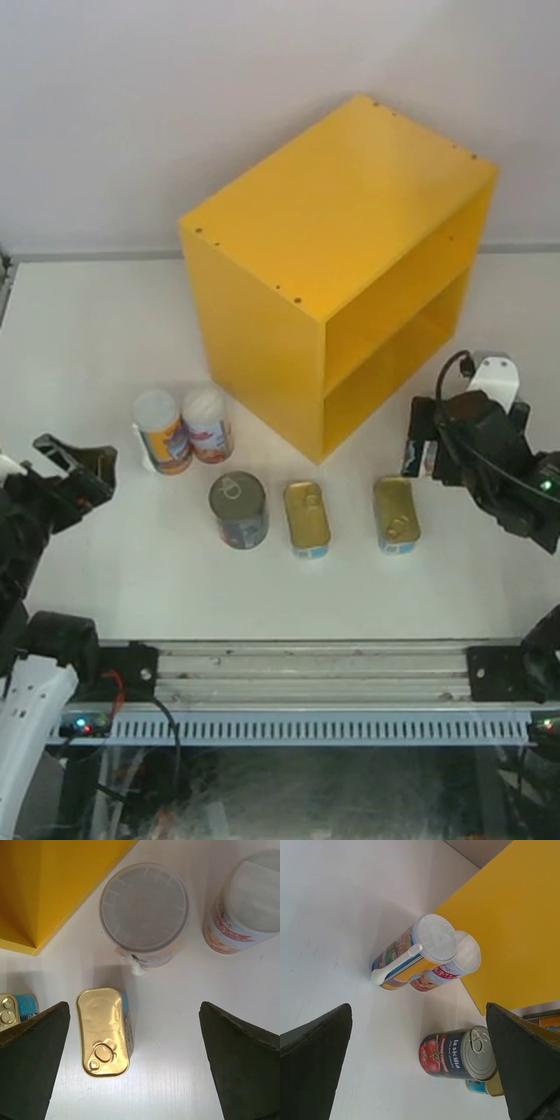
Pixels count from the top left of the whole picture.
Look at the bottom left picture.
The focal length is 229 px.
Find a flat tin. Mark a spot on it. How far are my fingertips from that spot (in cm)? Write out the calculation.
Where the fingertips would meet: pixel (133, 1005), depth ≈ 14.9 cm
Flat tin: pixel (103, 1031), depth ≈ 25.9 cm
Forward = object depth - fingertip depth = 25.9 - 14.9 = 11.0 cm
Right of the fingertips ≈ -3.6 cm
Down from the fingertips ≈ 4.2 cm
Straight-line distance = √(forward² + right² + down²) = √(11.0² + (-3.6)² + 4.2²) = 12.3 cm
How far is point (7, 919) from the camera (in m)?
0.318
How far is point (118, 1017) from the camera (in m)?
0.257
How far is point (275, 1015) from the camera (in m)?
0.282
